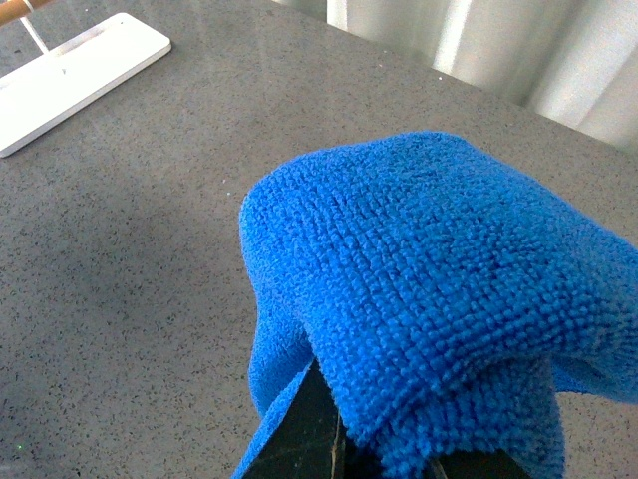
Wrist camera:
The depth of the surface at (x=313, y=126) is 45.5 cm.
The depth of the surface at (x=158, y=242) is 38.1 cm.
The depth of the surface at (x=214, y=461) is 28.6 cm.
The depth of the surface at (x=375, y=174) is 8.5 cm.
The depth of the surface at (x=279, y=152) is 43.6 cm.
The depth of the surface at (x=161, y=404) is 30.7 cm.
